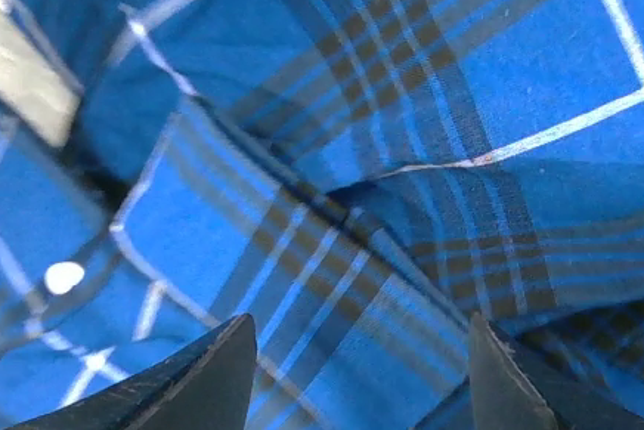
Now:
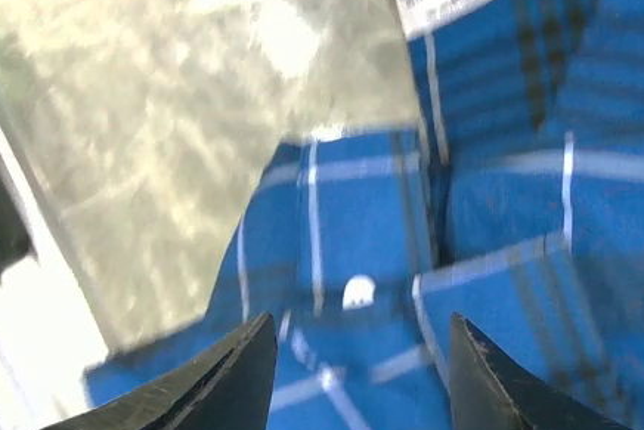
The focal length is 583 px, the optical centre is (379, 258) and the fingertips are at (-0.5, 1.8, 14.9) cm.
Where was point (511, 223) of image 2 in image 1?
[145, 128]
